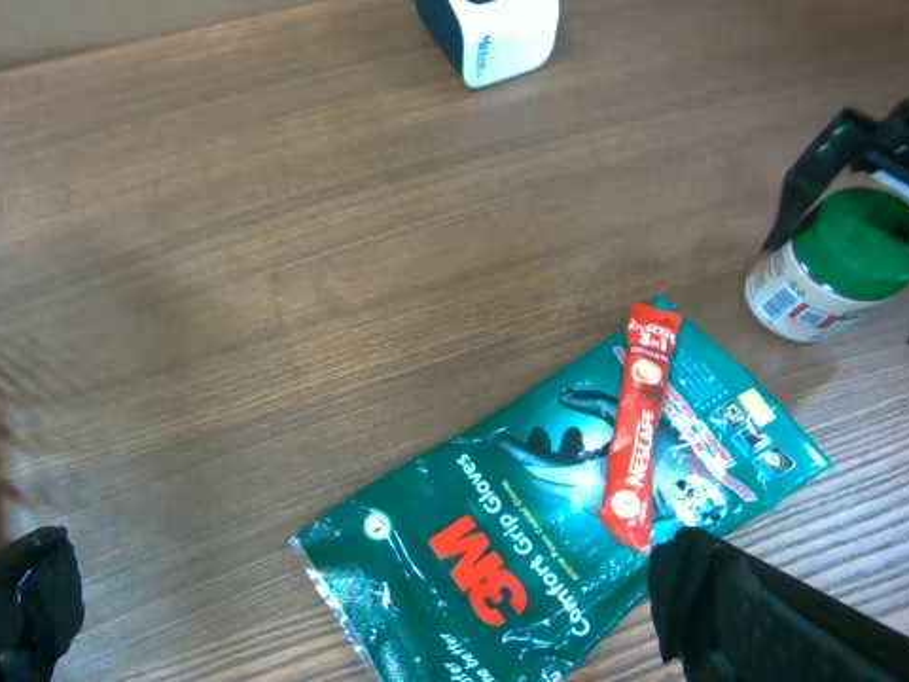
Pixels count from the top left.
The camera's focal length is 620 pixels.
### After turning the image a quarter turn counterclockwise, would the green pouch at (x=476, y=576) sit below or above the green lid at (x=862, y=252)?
below

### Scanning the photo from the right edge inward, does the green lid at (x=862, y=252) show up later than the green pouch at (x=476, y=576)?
no

